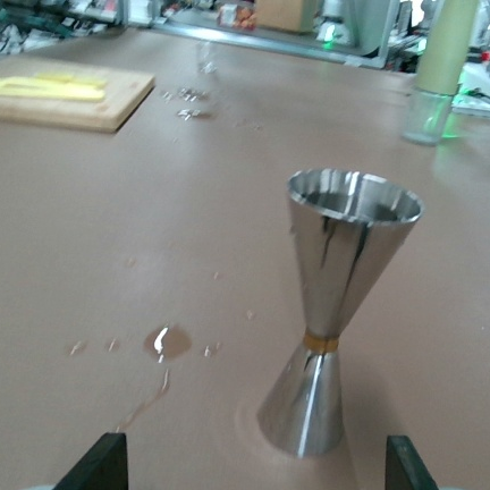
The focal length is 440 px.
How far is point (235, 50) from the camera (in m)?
1.564
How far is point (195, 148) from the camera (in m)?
0.539
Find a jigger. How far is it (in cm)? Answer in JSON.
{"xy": [343, 261], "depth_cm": 14.3}
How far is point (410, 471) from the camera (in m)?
0.123
